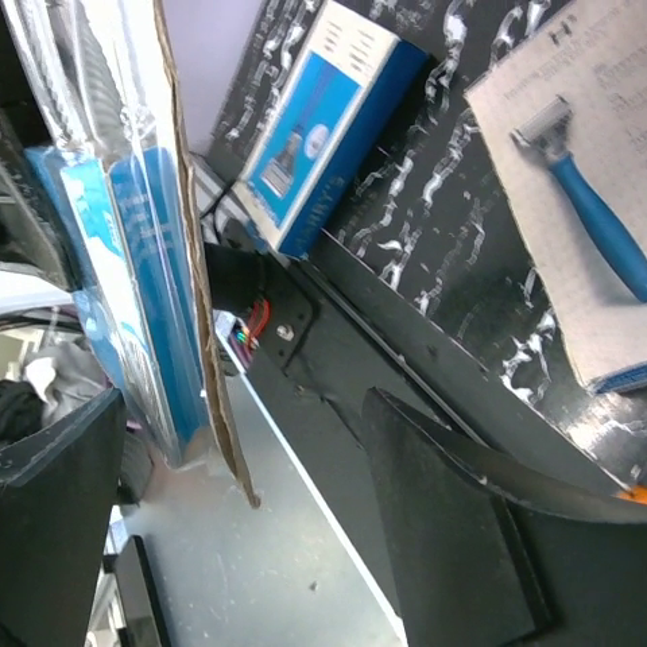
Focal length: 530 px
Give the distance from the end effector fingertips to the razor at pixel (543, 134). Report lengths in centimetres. 23.2cm
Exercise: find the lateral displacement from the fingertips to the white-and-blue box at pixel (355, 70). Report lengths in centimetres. right by 8.6cm
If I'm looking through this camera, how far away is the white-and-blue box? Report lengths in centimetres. 40.5cm
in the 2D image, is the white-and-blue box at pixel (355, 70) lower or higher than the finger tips higher
